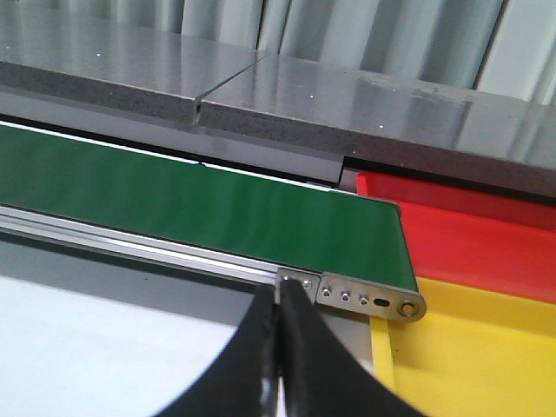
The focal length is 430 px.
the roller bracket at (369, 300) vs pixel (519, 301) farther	Pixel (519, 301)
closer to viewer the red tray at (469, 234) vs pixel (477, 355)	Pixel (477, 355)
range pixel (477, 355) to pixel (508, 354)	3.1cm
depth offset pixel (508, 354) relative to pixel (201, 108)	-24.2cm
